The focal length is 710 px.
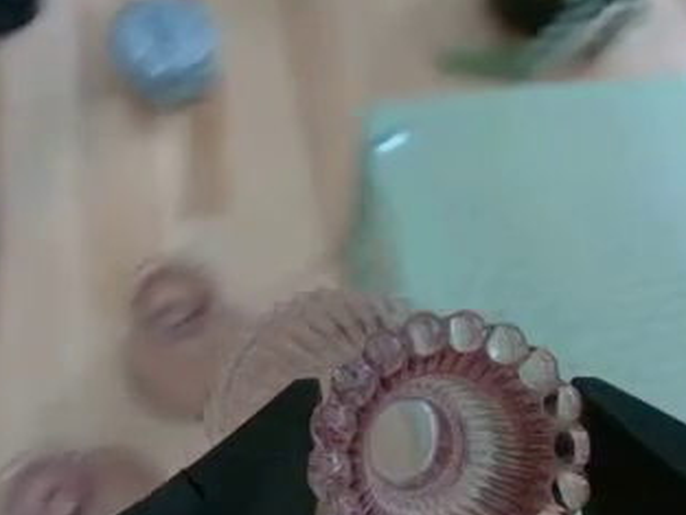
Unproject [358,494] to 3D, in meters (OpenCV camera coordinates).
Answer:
(0.002, 0.034, 0.102)

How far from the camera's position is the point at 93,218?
426mm

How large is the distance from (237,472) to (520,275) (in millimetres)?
222

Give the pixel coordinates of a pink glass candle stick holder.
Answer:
[443,445]

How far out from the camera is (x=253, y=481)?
0.236ft

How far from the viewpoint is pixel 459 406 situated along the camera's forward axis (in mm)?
109

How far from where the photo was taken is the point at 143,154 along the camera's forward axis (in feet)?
1.469

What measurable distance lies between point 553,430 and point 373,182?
204 millimetres

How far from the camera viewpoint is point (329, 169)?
0.454 metres

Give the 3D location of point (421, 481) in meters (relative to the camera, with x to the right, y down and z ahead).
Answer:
(0.012, 0.035, 0.108)

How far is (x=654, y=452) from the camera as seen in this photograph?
7.5 cm

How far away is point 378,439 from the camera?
0.108 metres

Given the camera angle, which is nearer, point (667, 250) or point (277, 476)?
point (277, 476)

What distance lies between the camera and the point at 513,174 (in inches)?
11.79

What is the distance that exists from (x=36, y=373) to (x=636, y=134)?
323 millimetres

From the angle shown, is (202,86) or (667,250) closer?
(667,250)

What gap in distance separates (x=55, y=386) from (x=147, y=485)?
72 millimetres

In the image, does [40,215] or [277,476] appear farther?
[40,215]
